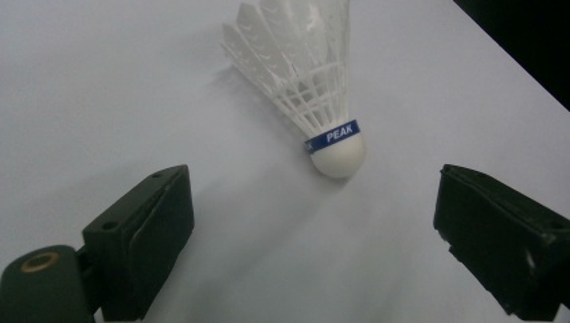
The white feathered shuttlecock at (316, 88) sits 13 centimetres from the camera.
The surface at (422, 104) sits 20 centimetres from the camera.
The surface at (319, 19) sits 12 centimetres from the camera.
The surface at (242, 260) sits 11 centimetres from the camera.
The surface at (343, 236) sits 13 centimetres from the camera.
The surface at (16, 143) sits 10 centimetres from the camera.
